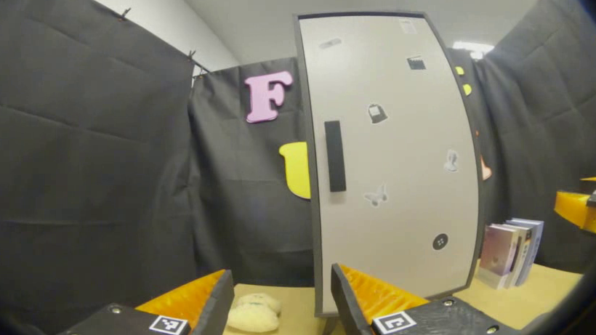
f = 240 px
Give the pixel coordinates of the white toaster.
not in view
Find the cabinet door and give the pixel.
(393, 163)
